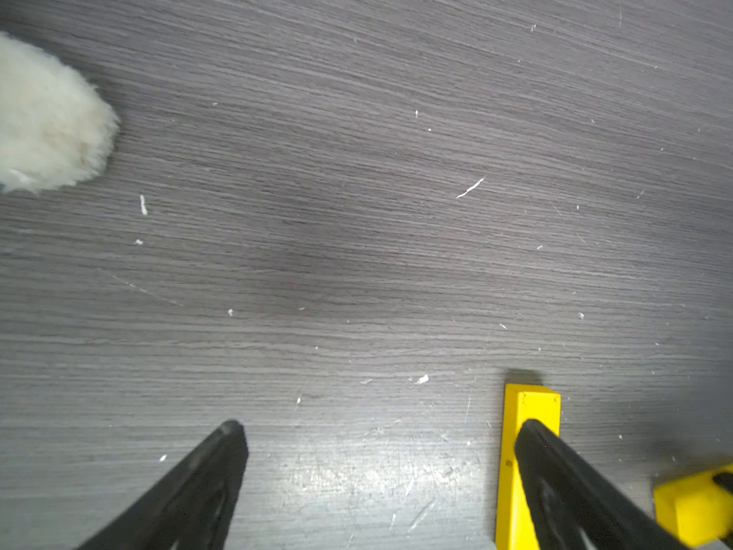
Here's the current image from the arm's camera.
(1) How far am I from the yellow building block at 530,402, measured at the fingertips? Answer in centimeters. Answer in a sentence.
Solution: The yellow building block at 530,402 lies roughly 12.8cm from the fingertips.
(2) to point at the white plush toy at 24,119 how must the gripper move in left right and up down
Answer in centimeters. Answer in a sentence.
Solution: Relative to where the gripper currently aims, the white plush toy at 24,119 lies 14.8cm left and 8.1cm up.
(3) Robot, how far forward along the gripper's axis is the white plush toy at 24,119 from your fingertips? Answer in centimeters. Answer in a sentence.
Solution: Measured along the approach axis, the fingertips are short of the white plush toy at 24,119 by 8.0cm.
